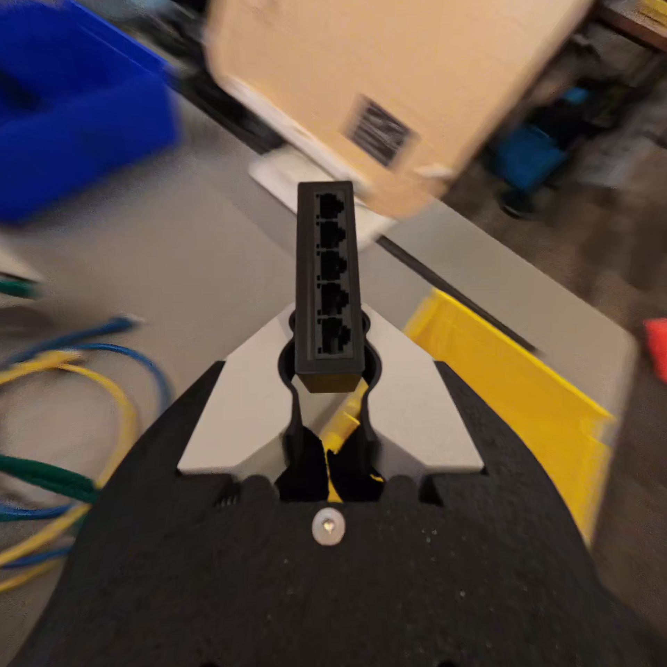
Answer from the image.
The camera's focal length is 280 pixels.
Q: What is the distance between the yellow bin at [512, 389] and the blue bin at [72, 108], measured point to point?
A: 59.5cm
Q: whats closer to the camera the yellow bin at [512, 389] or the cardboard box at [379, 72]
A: The cardboard box
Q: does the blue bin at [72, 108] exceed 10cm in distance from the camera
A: Yes
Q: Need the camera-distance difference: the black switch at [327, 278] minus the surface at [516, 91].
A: -12.5cm
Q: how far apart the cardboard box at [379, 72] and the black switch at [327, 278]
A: 28.9cm
